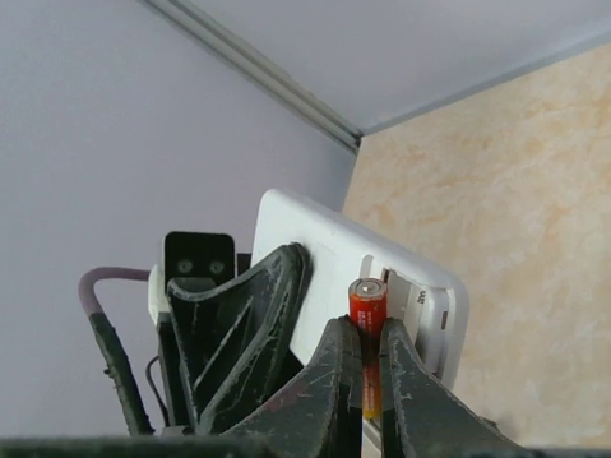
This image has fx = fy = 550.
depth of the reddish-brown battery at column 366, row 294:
13.5 cm
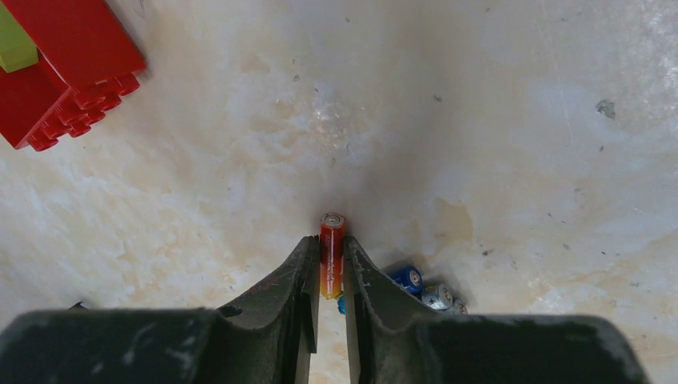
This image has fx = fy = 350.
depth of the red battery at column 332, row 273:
14.9 cm
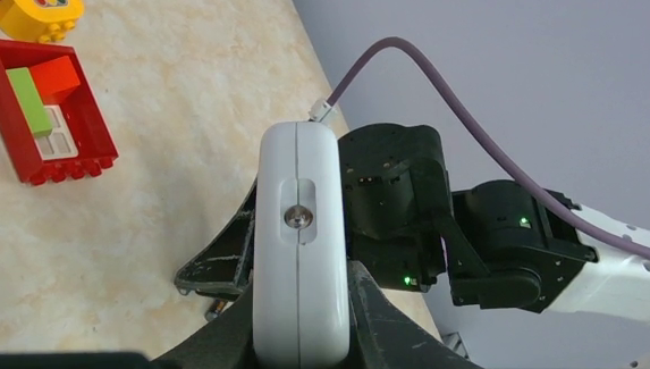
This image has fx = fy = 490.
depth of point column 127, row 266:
38.6 cm
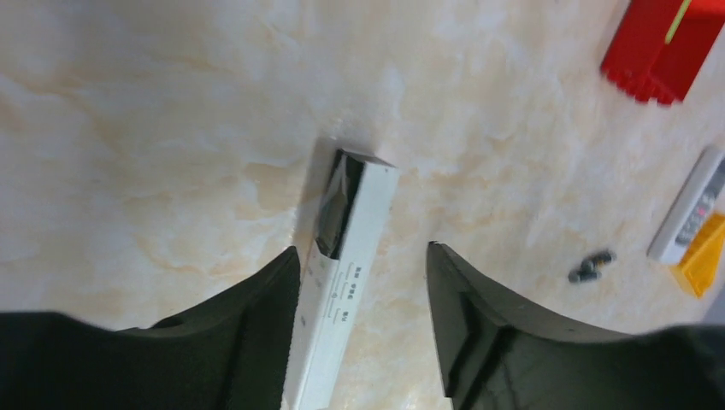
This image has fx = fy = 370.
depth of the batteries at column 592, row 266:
35.9 cm
